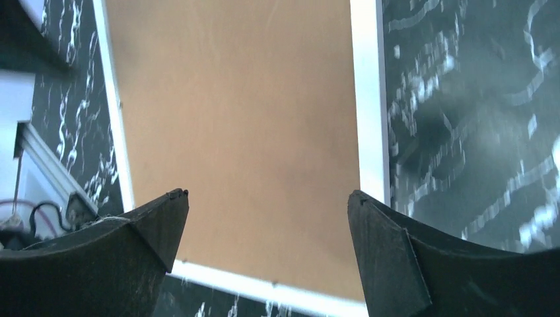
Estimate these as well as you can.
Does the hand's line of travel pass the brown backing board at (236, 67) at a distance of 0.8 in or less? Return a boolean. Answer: False
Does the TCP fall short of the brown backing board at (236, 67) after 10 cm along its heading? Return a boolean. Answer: True
